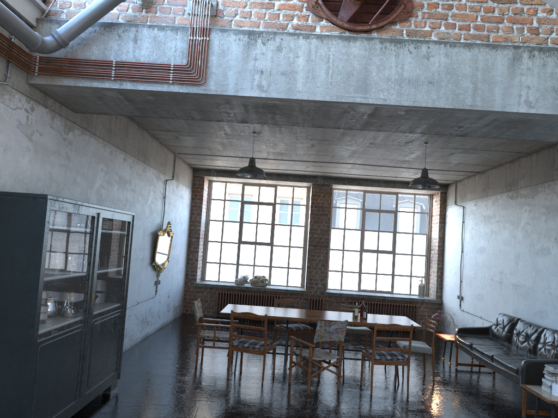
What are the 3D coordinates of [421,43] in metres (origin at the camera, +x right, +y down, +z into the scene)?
(1.39, -1.62, 4.73)

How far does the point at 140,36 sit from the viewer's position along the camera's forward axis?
15.7 ft

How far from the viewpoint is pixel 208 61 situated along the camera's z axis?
4755 millimetres

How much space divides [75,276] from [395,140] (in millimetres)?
5546

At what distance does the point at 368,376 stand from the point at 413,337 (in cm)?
424

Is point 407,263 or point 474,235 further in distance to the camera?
point 407,263

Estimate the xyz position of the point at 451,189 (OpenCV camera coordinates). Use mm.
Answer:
(4474, -502, 12536)

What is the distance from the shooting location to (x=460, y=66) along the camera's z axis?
4703mm

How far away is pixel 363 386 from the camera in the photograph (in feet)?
23.4

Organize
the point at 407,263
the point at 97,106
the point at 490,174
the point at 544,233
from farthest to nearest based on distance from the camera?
1. the point at 407,263
2. the point at 490,174
3. the point at 544,233
4. the point at 97,106

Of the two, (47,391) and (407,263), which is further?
(407,263)

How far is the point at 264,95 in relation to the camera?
15.5 ft

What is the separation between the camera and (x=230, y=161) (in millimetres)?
11589

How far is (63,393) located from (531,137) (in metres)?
5.74

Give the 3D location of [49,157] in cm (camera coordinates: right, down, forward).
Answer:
(-253, -57, 533)

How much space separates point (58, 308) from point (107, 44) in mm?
2612

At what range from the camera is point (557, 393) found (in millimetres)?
5620

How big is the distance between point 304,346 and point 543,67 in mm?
5565

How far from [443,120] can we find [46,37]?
403cm

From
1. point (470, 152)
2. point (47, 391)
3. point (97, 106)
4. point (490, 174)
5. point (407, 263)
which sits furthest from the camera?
point (407, 263)

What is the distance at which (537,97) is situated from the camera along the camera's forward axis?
4.67m

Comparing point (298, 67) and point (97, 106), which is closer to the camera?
point (298, 67)

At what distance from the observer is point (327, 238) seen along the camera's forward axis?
12928 mm
